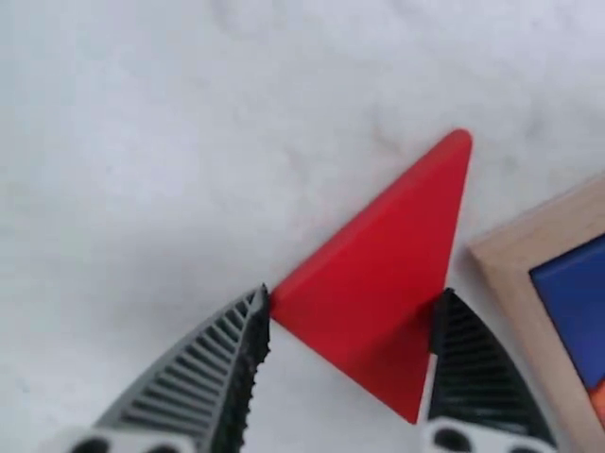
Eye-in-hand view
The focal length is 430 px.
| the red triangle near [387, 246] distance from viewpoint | 4.5 inches. |
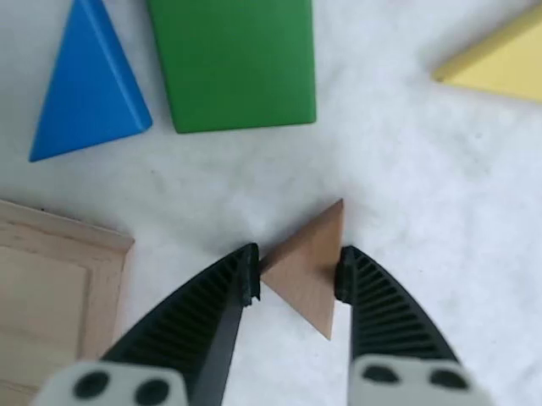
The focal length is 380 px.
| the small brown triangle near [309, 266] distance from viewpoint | 4.6 inches. |
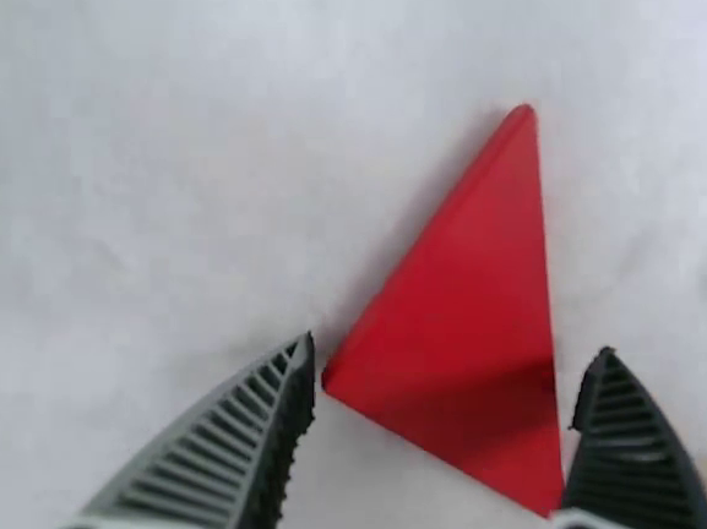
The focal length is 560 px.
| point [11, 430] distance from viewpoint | 5.1 inches. |
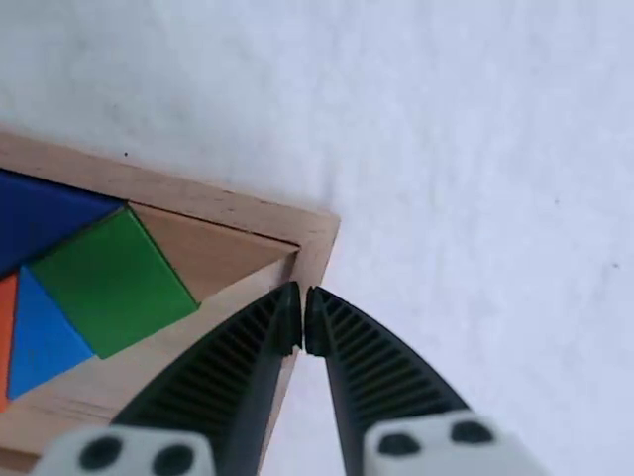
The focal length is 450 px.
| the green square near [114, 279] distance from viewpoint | 5.4 inches. |
